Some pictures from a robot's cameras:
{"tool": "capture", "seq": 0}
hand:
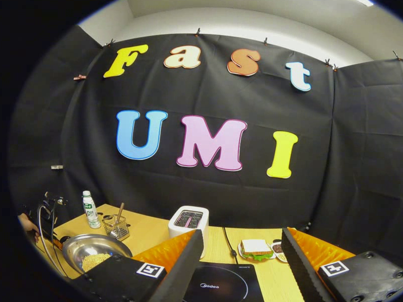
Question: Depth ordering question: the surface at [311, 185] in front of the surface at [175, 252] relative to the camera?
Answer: no

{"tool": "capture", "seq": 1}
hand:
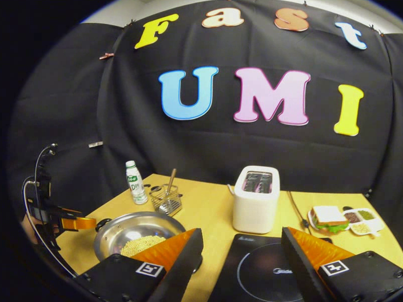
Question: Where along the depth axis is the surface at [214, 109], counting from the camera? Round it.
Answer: 80 cm

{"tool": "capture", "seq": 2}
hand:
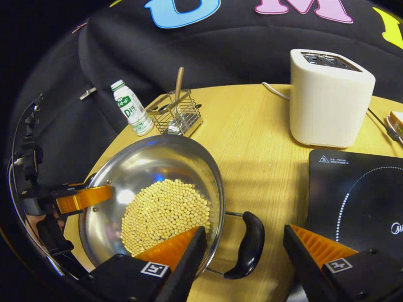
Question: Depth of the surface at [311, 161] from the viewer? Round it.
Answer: 17 cm

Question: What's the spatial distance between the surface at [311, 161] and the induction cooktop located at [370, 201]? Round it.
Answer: 10 cm

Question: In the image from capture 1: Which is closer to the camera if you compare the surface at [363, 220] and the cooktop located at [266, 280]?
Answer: the cooktop located at [266, 280]

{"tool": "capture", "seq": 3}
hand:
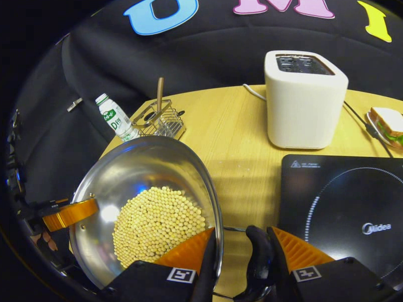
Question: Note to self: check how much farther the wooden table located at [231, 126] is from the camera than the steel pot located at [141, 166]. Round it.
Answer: 14 cm

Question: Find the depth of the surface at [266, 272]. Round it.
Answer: 6 cm

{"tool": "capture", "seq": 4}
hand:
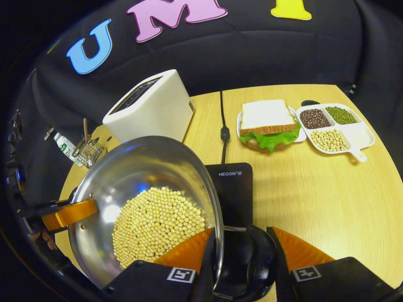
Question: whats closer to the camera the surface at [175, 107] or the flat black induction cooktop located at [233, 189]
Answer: the flat black induction cooktop located at [233, 189]

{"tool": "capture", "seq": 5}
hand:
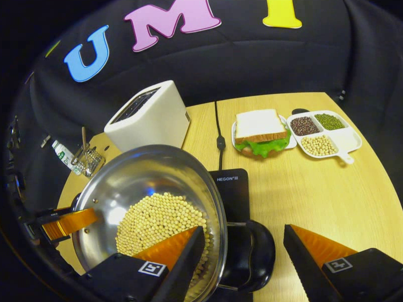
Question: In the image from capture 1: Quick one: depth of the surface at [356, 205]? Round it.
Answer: 38 cm

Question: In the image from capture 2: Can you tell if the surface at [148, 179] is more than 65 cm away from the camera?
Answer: no

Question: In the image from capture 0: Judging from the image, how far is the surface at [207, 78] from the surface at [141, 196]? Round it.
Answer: 91 cm

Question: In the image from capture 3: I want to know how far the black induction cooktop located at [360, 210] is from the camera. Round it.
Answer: 11 cm

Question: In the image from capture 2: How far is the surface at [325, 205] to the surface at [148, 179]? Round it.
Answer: 27 cm

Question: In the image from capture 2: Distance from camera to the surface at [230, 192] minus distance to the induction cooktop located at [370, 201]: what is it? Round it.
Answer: 14 cm

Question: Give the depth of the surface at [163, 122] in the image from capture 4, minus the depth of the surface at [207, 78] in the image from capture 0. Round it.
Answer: -60 cm

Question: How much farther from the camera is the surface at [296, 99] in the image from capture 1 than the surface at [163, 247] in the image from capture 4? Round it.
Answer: 48 cm

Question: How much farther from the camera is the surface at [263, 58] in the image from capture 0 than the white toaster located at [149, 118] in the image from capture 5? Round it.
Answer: 60 cm

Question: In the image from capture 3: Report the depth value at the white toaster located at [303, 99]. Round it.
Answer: 18 cm

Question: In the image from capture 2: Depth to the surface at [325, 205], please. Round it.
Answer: 13 cm

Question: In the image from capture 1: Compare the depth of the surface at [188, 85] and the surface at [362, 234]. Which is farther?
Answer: the surface at [188, 85]

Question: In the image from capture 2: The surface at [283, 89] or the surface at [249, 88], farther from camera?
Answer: the surface at [249, 88]

